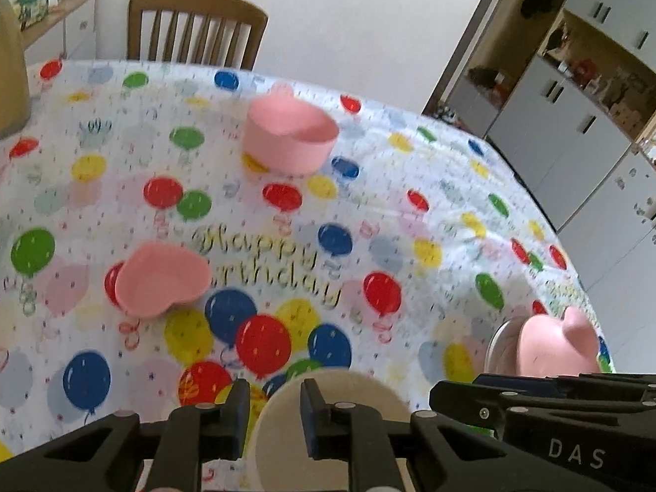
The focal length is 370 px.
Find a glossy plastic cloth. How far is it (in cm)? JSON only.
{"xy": [354, 276], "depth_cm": 35.9}
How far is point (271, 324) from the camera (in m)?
0.306
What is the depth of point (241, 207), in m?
0.367
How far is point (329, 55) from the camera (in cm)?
110.7
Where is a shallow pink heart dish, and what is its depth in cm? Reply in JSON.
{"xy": [163, 284], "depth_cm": 28.1}
